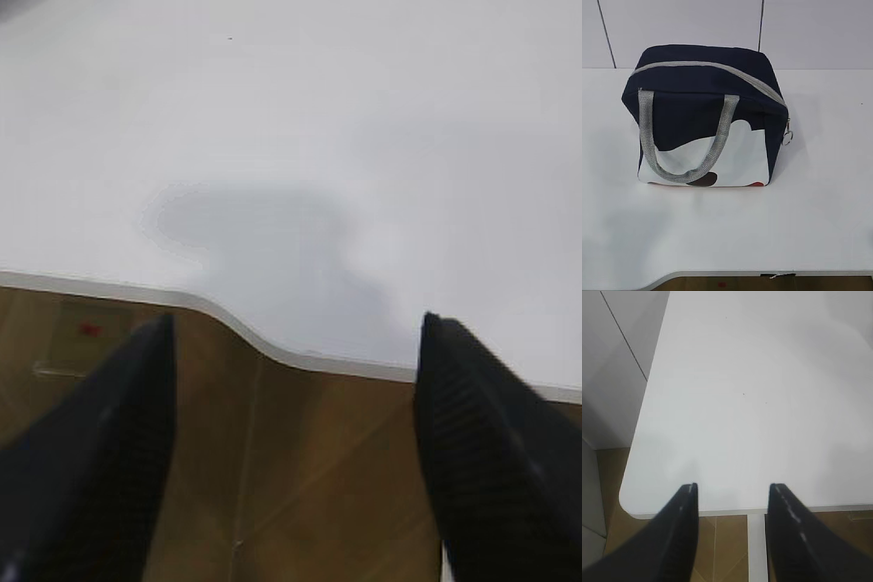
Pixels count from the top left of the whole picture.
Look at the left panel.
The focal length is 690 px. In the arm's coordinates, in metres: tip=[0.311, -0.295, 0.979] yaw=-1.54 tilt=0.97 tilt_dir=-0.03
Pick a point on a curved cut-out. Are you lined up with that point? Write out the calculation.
Curved cut-out: pixel (259, 339)
Going straight down, the gripper lands at: (251, 523)
Offset right in the image ≈ 0.002 m
Offset up in the image ≈ 0.081 m
Image right, in the arm's axes = (cos(yaw), sin(yaw)) = (cos(-1.54), sin(-1.54)) = (0.031, -1.000)
Image up, in the arm's axes = (-sin(yaw), cos(yaw)) = (1.000, 0.031)
Move = offset right * image right + offset up * image up = 0.002 * (0.031, -1.000) + 0.081 * (1.000, 0.031) = (0.081, 0.001) m
New position = tip + move = (0.311, -0.295) + (0.081, 0.001) = (0.392, -0.294) m
Distance to move = sqrt(0.081^2 + 0.001^2) = 0.081 m
Lined up (within 0.02 m)? 0.081 >= 0.02, so no
